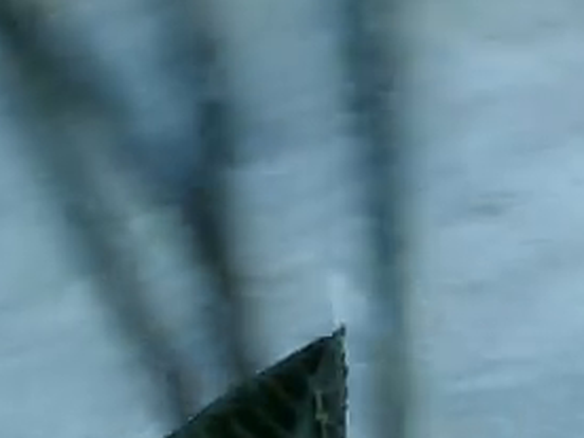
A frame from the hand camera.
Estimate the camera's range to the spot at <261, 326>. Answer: Around 18.1 centimetres
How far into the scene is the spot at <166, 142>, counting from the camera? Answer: Around 16.7 centimetres
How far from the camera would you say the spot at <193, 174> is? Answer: Around 16.9 centimetres
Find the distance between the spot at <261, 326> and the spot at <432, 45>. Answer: Around 6.2 centimetres
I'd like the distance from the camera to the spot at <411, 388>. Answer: Around 18.3 centimetres
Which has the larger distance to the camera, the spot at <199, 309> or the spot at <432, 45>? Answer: The spot at <199, 309>
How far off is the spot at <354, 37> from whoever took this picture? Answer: Around 15.6 centimetres
